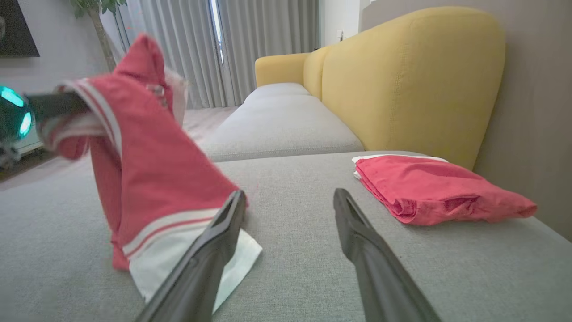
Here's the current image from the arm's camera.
The camera sees pixel (497, 221) at a depth of 26.4cm.
The camera sees pixel (380, 296) at a depth of 6.3cm.
Depth comparison of pixel (77, 68) and pixel (511, 202): the farther is pixel (77, 68).
